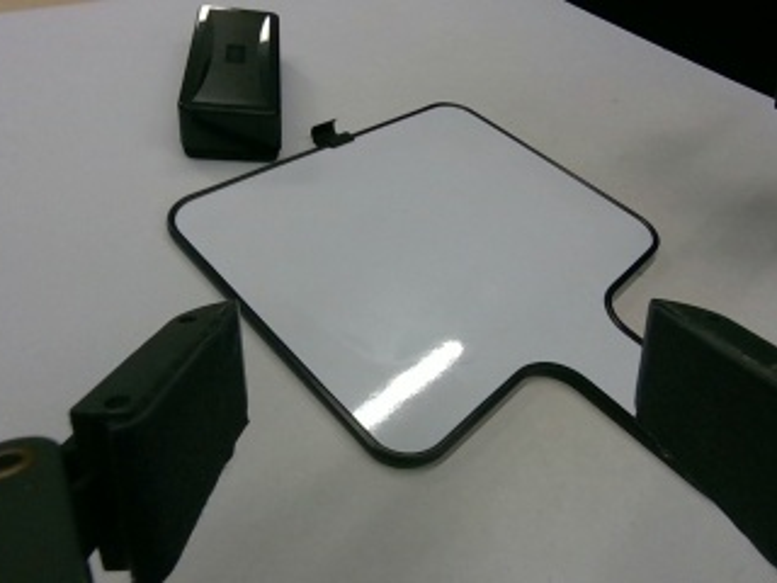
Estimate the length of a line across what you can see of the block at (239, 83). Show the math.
Real span ≈ 4.7 cm
Endpoints: (183, 83), (278, 83)
Span in pixels = 278 - 183 = 95 px
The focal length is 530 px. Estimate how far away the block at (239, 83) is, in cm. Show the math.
Depth = focal length · real span / span in pixels = 530 · 4.7 / 95 = 26.2 cm
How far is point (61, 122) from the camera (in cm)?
26.7
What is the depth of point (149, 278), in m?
0.21
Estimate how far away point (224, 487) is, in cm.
16.2
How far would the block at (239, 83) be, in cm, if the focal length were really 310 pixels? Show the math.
Depth = focal length · real span / span in pixels = 310 · 4.7 / 95 = 15.3 cm
